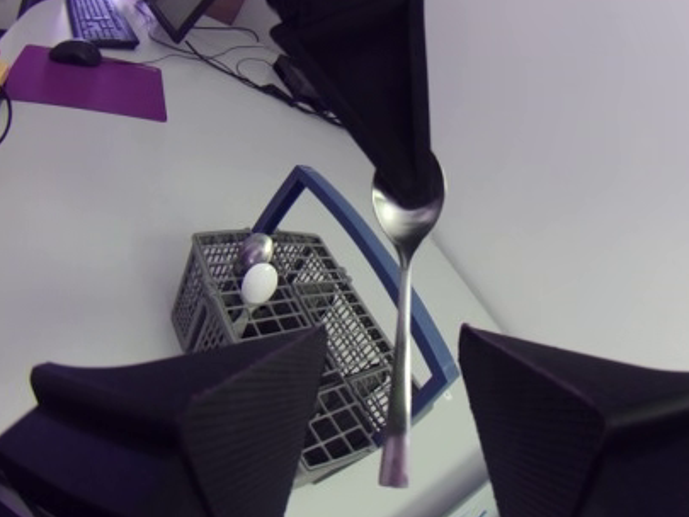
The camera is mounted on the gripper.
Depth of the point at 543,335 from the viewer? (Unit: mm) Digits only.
673
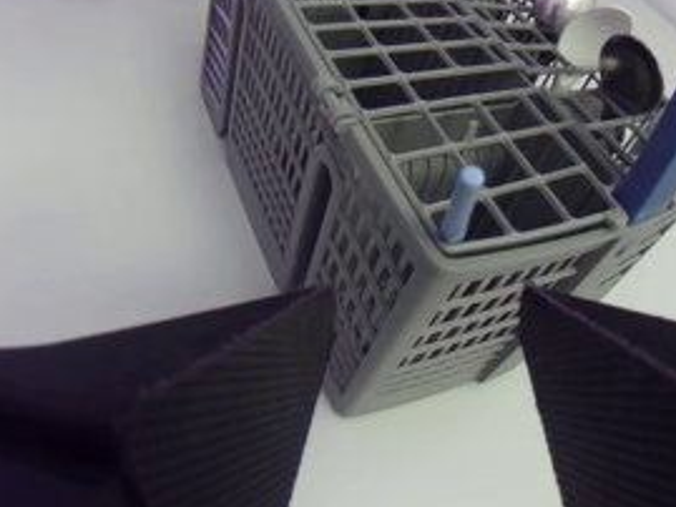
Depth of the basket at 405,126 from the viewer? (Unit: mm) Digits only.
156
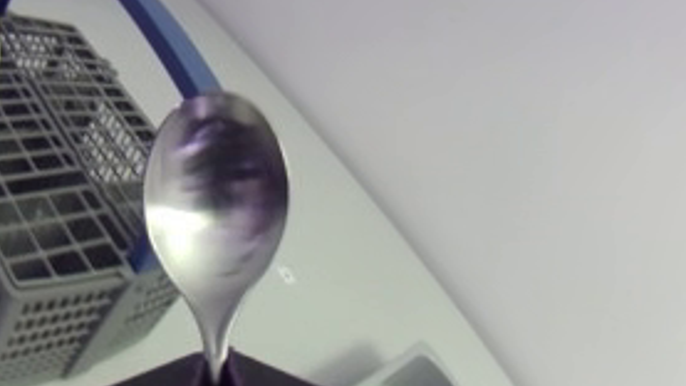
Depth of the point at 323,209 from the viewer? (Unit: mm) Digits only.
673
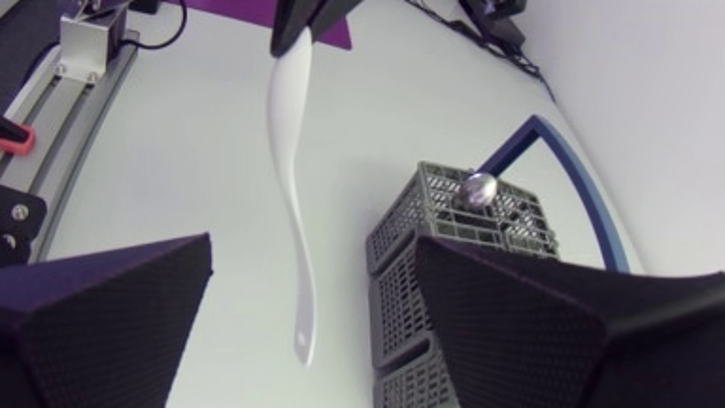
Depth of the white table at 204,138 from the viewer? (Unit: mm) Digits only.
444
